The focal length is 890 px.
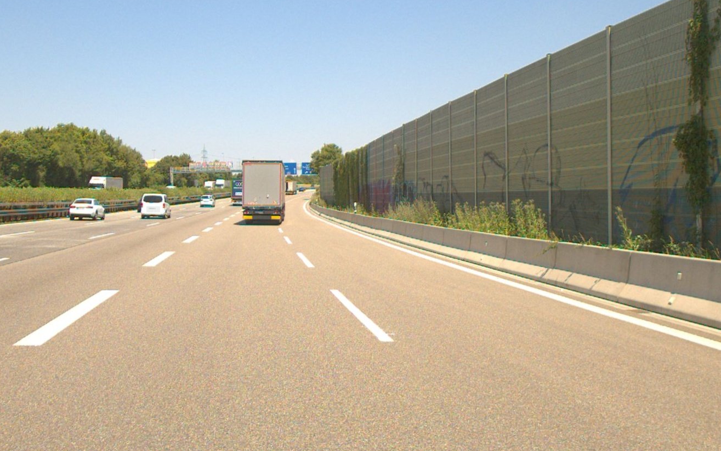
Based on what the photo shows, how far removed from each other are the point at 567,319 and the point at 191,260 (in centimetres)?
1305

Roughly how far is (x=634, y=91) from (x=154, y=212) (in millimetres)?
50748

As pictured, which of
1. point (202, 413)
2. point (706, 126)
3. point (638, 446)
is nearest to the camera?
point (638, 446)

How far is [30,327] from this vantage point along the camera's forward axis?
10.5 metres

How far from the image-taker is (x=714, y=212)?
1651cm

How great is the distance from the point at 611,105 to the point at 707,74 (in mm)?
4212

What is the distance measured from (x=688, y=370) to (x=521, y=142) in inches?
744

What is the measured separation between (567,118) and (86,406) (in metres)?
18.9

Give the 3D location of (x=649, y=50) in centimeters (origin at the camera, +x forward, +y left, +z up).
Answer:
(1879, -601, 348)

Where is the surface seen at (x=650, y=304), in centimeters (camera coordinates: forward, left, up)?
(1429, -455, -119)

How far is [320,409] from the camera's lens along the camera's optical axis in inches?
262

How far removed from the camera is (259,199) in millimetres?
55435

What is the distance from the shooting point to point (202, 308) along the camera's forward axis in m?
12.9

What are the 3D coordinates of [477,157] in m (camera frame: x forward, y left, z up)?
(32.50, -4.24, 2.36)

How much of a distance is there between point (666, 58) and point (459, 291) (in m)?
6.41

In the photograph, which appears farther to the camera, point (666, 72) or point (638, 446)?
point (666, 72)

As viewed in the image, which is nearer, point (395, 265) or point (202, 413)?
point (202, 413)

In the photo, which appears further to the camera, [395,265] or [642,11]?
[395,265]

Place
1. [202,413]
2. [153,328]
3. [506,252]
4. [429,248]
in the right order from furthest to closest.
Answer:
[429,248] → [506,252] → [153,328] → [202,413]

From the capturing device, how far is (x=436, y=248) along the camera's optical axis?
96.9 ft

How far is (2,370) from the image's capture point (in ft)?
25.7

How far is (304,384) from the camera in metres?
7.58

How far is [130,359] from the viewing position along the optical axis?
28.4ft
